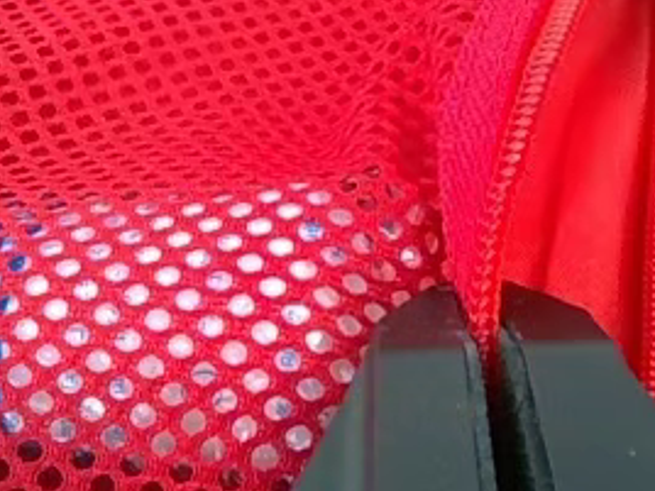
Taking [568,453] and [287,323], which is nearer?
[568,453]

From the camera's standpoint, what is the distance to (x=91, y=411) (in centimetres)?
10.4

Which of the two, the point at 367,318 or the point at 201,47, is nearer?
the point at 367,318

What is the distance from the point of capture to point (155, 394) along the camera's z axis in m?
0.104

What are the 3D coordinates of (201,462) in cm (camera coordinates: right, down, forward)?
(-1.3, 2.2, 10.0)

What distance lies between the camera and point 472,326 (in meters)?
0.089

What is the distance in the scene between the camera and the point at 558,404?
70 mm

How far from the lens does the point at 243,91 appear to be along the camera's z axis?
0.449 ft

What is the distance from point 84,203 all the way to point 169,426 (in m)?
0.034

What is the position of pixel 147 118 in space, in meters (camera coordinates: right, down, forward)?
(-0.025, -0.018, 0.136)

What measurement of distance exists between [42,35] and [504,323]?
93 mm

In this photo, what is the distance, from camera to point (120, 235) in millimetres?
116

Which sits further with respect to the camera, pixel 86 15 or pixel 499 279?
pixel 86 15

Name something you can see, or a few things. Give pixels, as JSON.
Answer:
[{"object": "mesh pocket", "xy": [89, 250]}]

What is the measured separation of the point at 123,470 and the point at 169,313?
18 millimetres

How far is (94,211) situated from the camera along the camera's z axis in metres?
0.120

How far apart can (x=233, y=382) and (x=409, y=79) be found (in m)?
0.049

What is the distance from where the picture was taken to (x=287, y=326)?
106mm
